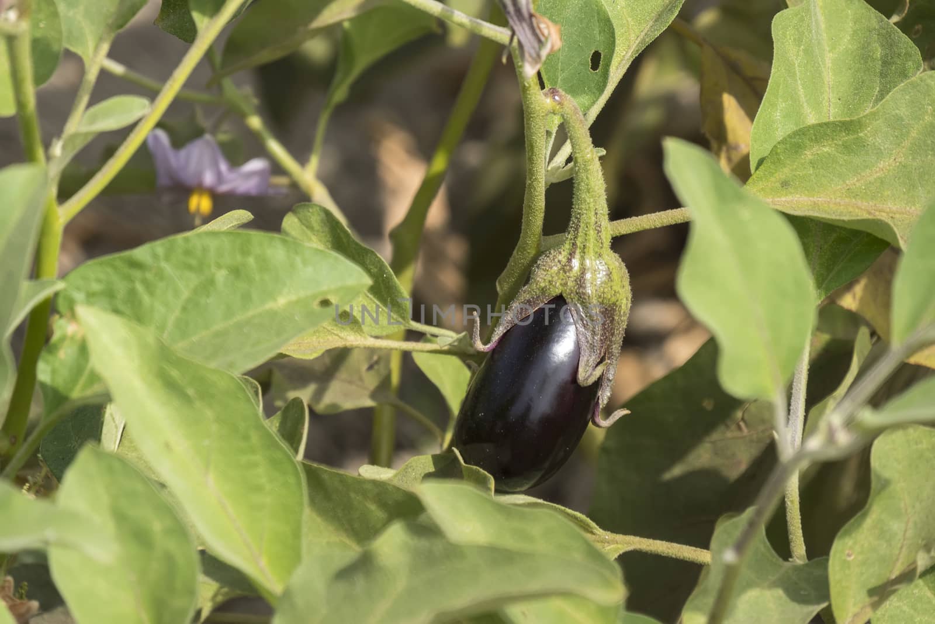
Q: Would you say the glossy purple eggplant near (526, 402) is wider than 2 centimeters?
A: Yep.
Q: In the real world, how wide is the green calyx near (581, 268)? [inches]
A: 2.2
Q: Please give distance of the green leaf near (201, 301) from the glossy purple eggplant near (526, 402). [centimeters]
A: 12.7
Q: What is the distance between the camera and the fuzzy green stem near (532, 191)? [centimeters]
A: 51.7
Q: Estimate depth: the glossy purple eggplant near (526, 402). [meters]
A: 0.523
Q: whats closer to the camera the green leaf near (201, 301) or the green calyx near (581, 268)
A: green leaf
